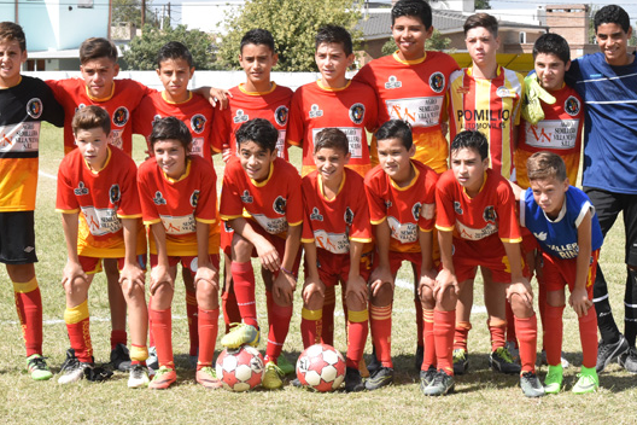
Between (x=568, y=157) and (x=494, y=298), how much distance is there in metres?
0.92

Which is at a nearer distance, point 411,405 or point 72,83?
point 411,405

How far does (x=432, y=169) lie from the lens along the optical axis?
5142 mm

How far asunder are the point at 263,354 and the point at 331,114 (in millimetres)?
1473

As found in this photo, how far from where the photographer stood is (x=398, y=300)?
7.20m

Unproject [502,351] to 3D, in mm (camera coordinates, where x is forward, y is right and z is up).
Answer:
(5329, 1059, -802)

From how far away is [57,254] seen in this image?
342 inches

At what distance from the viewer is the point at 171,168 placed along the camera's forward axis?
16.0 ft

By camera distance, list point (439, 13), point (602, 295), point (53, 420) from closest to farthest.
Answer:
point (53, 420)
point (602, 295)
point (439, 13)

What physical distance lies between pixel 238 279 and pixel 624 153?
2316 mm

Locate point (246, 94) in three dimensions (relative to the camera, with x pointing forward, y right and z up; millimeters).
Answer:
(5413, -421, 690)

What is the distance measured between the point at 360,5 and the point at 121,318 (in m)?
34.1

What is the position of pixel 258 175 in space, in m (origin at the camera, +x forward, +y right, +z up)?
(4.95, -0.32, 0.20)

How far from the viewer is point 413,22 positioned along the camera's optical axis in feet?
17.3

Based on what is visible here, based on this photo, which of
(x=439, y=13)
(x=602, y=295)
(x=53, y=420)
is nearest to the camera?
(x=53, y=420)

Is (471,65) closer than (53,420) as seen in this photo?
No

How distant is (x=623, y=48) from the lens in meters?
5.24

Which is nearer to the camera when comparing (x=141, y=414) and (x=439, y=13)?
(x=141, y=414)

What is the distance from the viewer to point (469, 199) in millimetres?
4805

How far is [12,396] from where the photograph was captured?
4.72 meters

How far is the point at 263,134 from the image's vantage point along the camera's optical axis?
4843mm

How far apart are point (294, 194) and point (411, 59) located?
1.13 m

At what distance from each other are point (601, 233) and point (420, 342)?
122 centimetres
